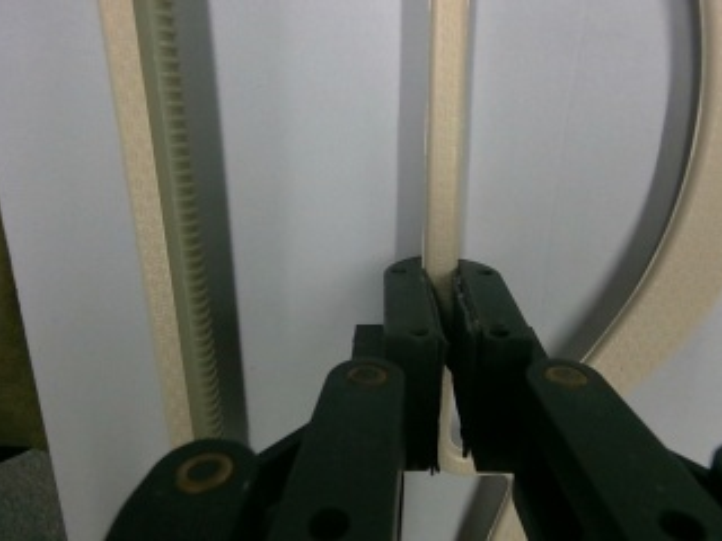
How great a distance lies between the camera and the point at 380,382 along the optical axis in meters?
0.067

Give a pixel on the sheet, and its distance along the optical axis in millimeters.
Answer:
(314, 170), 104 millimeters

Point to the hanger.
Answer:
(450,136)

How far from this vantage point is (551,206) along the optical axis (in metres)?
0.102

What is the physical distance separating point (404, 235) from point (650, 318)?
5.9 cm

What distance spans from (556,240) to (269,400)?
0.253ft

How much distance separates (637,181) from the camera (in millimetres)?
99

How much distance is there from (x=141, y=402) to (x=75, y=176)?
55 millimetres

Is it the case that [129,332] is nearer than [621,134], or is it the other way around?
[621,134]

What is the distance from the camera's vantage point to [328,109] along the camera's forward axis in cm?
10.0

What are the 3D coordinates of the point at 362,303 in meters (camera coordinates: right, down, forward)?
(0.000, 0.007, 0.112)

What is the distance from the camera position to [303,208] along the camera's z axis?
106 mm

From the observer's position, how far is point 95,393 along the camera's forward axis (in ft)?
0.408

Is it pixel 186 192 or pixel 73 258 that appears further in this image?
pixel 73 258

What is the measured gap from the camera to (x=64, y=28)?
99 mm

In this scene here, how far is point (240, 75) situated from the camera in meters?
0.099

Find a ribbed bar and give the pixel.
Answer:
[174,226]

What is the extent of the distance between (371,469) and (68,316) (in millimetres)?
96

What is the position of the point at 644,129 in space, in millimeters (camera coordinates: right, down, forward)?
(58, -29, 95)
